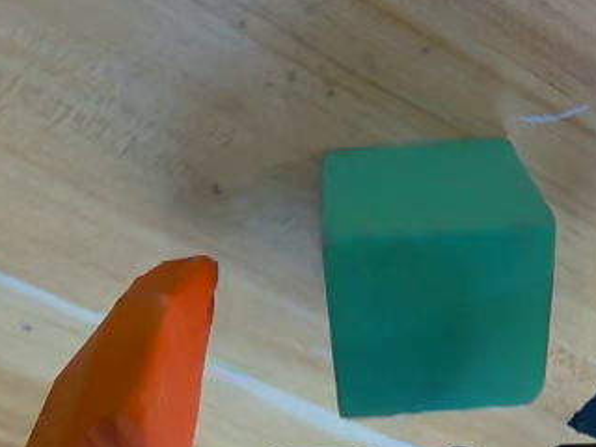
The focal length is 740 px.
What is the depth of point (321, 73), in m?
0.150
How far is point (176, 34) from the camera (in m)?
0.145
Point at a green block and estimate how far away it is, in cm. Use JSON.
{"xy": [438, 228], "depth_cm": 12.5}
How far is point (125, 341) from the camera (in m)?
0.108
